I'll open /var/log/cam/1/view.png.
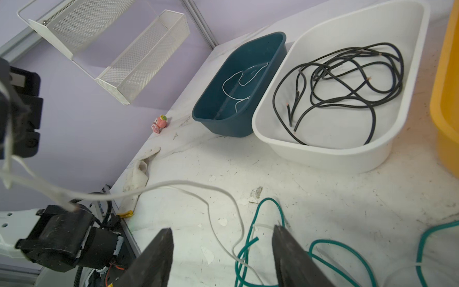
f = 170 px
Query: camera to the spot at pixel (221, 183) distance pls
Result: about 31.8 cm
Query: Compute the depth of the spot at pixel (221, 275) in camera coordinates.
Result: about 23.1 cm
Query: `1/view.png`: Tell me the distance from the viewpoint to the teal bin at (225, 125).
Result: about 32.0 cm
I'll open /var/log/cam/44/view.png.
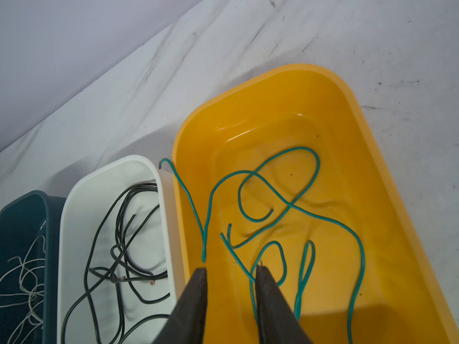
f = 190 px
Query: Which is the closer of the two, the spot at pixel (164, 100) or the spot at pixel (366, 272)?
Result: the spot at pixel (366, 272)
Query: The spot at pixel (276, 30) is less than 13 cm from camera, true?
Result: no
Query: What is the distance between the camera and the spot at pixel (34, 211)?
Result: about 33.3 cm
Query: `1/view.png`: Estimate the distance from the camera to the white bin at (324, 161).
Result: about 20.0 cm
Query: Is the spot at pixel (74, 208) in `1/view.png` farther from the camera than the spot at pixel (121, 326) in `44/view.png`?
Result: yes
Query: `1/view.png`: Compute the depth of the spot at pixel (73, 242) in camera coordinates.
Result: about 28.0 cm
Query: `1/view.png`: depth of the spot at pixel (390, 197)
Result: about 18.6 cm
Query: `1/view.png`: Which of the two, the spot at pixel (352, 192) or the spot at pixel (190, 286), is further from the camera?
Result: the spot at pixel (190, 286)
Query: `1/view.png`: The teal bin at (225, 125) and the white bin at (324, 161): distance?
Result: about 17.2 cm
